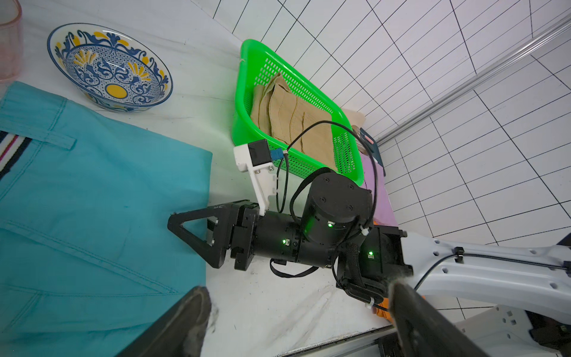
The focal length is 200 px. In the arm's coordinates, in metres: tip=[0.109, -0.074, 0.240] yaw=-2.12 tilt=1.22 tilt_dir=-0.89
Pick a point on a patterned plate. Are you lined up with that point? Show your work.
Patterned plate: pixel (122, 76)
Spot straight below the gripper: (155, 312)
Gap right in the image ~ -0.145 m
Gap up in the image ~ 0.271 m
Image right, in the arm's axes = (cos(yaw), sin(yaw)) = (cos(-2.12), sin(-2.12)) = (-0.522, -0.853)
Image up, in the arm's axes = (-sin(yaw), cos(yaw)) = (0.853, -0.522)
Move = gap right * image right + gap up * image up = -0.145 * (-0.522, -0.853) + 0.271 * (0.853, -0.522) = (0.307, -0.018) m
Target = tip + move = (0.109, -0.074) + (0.307, -0.018) = (0.416, -0.092) m
Length of the move = sqrt(0.307**2 + (-0.018)**2) = 0.308 m
Lined up (within 0.02 m)? 0.308 >= 0.02, so no
